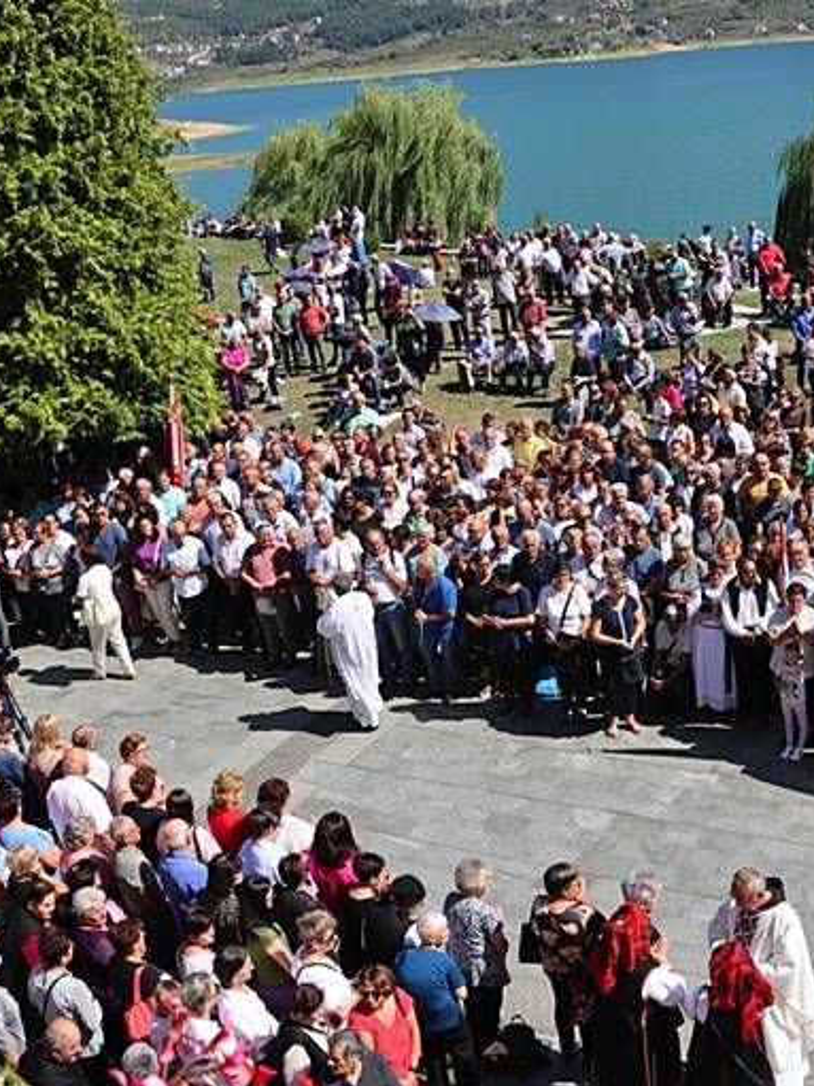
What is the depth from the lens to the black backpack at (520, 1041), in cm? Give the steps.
Edges: (519, 1014), (519, 1075)
Physical size parallel to the image plane ≈ 33.2 cm
Apparent size = 1075 - 1014 = 61 px
Focal length ≈ 1500 px
Depth = focal length * physical size / apparent size = 1500 * 33.2 / 61 = 816.4 cm
